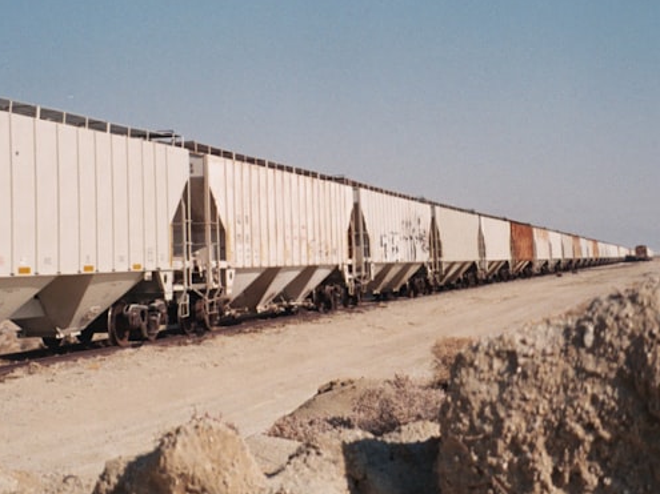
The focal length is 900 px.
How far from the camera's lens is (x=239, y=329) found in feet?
86.9

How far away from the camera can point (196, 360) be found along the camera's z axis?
19.3 meters

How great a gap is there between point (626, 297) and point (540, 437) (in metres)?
1.02

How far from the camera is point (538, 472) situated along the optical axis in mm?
5372

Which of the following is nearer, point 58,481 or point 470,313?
point 58,481

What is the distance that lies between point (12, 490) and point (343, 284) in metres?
30.7

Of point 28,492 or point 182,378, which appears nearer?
point 28,492

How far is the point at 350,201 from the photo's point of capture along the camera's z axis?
36.6 metres

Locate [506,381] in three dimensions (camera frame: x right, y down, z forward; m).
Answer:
(1.04, 0.80, 5.50)

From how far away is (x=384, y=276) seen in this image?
139 ft

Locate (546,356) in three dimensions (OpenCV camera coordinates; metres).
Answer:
(1.28, 0.64, 5.49)

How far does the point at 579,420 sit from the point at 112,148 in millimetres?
16824

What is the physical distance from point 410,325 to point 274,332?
5.30 m

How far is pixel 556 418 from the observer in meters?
5.37

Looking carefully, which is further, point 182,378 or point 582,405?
point 182,378

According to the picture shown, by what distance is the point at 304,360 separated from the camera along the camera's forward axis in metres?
19.9

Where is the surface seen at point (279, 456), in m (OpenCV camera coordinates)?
(-0.46, 1.86, 8.14)

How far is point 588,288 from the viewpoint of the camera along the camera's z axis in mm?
53157

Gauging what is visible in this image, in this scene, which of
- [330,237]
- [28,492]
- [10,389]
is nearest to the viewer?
[28,492]

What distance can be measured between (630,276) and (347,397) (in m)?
62.1

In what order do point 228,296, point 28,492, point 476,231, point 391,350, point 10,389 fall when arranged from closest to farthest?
point 28,492, point 10,389, point 391,350, point 228,296, point 476,231

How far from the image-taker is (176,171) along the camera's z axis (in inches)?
928

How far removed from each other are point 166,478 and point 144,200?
17058mm
